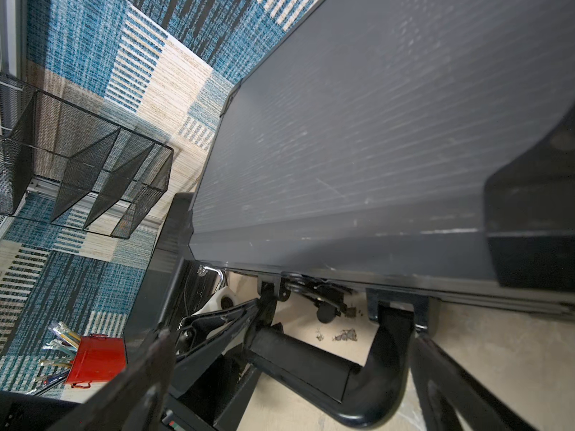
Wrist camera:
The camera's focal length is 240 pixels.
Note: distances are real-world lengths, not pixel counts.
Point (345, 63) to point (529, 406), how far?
0.201 meters.
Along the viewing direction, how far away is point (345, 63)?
0.156 meters.
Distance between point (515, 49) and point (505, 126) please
0.029 meters.
